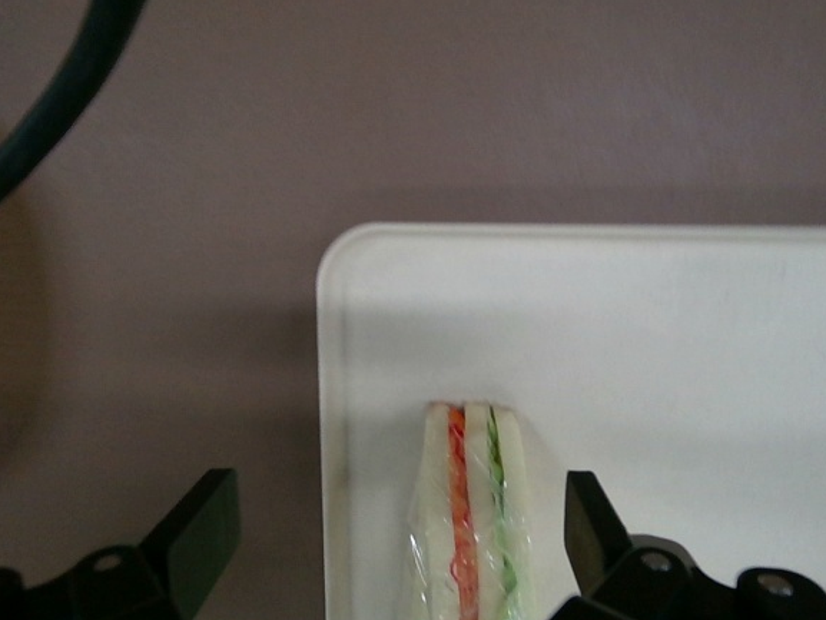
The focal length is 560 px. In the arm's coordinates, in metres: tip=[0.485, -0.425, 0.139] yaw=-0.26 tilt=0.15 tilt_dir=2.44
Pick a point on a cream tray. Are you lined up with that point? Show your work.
Cream tray: at (702, 351)
Going straight down, the gripper lands at: (457, 371)
Offset right in the picture ≈ 0.124 m
Offset up in the picture ≈ 0.012 m
Picture right, in the arm's axes = (cos(yaw), sin(yaw)) = (cos(-0.26), sin(-0.26)) = (0.966, -0.257)
Picture up, in the arm's axes = (-sin(yaw), cos(yaw)) = (0.257, 0.966)
Move = offset right × picture right + offset up × picture up = 0.124 × (0.966, -0.257) + 0.012 × (0.257, 0.966) = (0.123, -0.020) m
Goal = tip + move = (0.485, -0.425) + (0.123, -0.020) = (0.608, -0.445) m
Distance to move = √(0.123² + (-0.020)²) = 0.125 m
Lined up (within 0.02 m)? 0.125 ≥ 0.02, so no
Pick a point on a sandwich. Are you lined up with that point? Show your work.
Sandwich: at (473, 523)
Going straight down, the gripper lands at: (457, 371)
Offset right in the picture ≈ 0.012 m
Offset up in the picture ≈ -0.060 m
Picture right, in the arm's axes = (cos(yaw), sin(yaw)) = (cos(-0.26), sin(-0.26)) = (0.966, -0.257)
Picture up, in the arm's axes = (-sin(yaw), cos(yaw)) = (0.257, 0.966)
Move = offset right × picture right + offset up × picture up = 0.012 × (0.966, -0.257) + (-0.060) × (0.257, 0.966) = (-0.004, -0.061) m
Goal = tip + move = (0.485, -0.425) + (-0.004, -0.061) = (0.481, -0.486) m
Distance to move = √((-0.004)² + (-0.061)²) = 0.061 m
Lined up (within 0.02 m)? 0.061 ≥ 0.02, so no
